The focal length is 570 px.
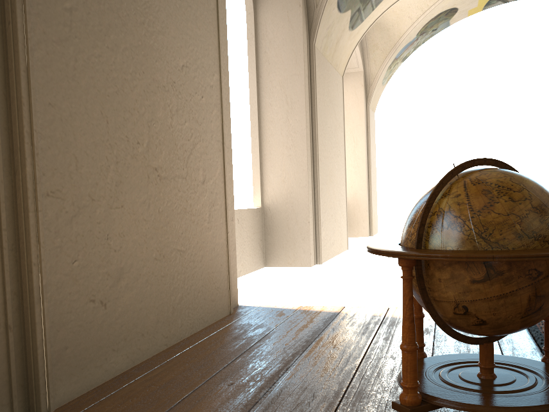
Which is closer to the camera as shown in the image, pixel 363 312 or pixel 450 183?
pixel 450 183

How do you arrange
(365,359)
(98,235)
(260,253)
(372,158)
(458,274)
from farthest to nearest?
(372,158) > (260,253) > (365,359) > (98,235) > (458,274)

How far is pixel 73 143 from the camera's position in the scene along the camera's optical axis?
151 inches

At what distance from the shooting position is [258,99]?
10.8m

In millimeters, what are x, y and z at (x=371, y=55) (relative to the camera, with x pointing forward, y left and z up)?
(17886, -3031, 4675)

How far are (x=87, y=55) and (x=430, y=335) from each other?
11.8 ft

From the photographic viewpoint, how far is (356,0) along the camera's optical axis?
12.1 m

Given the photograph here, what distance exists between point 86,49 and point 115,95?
0.43 m

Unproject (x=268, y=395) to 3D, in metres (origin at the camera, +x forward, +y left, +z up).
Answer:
(3.61, 0.04, -1.22)

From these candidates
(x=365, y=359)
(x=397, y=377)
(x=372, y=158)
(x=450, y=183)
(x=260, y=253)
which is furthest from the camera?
(x=372, y=158)

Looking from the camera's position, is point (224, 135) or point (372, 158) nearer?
point (224, 135)

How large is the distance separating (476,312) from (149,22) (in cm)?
361

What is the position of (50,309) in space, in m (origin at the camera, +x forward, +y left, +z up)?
(3.54, 1.39, -0.64)

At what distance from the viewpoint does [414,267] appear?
293cm

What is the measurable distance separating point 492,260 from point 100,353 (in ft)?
9.18

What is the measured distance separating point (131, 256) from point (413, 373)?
2.50 meters

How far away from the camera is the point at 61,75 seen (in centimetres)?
375

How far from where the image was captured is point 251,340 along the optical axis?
5103 mm

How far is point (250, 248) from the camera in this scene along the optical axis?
10.1 meters

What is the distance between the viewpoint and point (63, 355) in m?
3.64

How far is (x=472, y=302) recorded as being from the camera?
273 centimetres

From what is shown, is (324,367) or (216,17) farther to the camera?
(216,17)

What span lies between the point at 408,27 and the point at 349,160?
4.32 m
